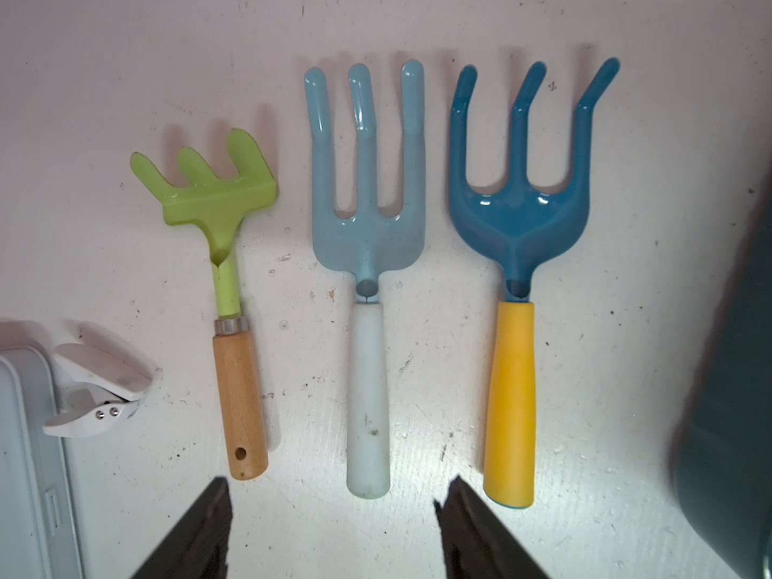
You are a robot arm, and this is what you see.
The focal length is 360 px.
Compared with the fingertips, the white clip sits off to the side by thirteen centimetres left.
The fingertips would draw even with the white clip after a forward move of eleven centimetres.
